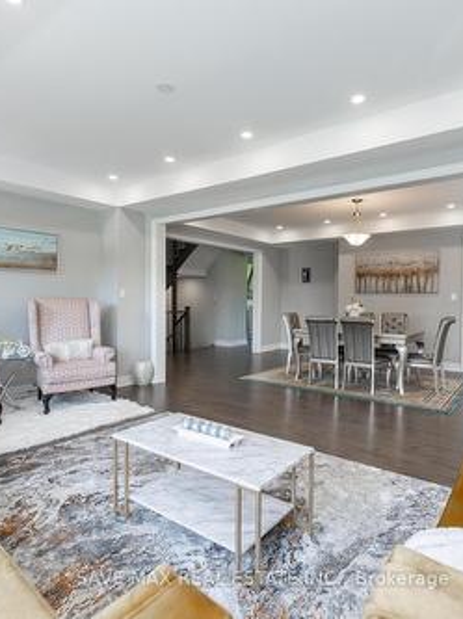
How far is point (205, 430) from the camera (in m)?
1.997
